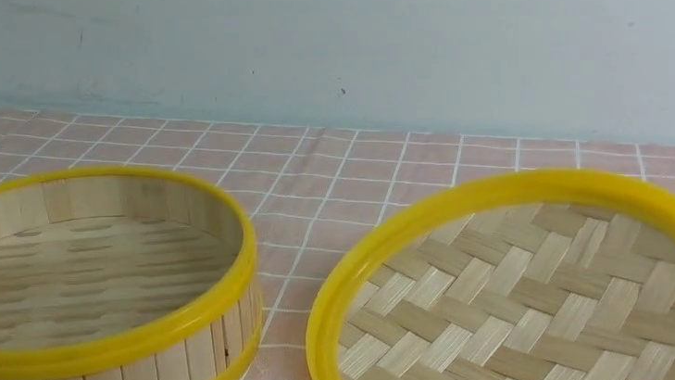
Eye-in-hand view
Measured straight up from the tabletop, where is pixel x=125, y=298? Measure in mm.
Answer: 26
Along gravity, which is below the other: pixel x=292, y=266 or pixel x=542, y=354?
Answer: pixel x=292, y=266
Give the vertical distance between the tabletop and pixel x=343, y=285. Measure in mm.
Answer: 23
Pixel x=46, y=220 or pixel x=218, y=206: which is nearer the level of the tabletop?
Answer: pixel x=46, y=220
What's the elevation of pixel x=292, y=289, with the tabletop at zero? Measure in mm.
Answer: 0
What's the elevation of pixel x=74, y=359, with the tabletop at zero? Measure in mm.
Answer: 60
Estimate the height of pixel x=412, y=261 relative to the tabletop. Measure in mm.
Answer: 29
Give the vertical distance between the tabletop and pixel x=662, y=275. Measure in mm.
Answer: 57
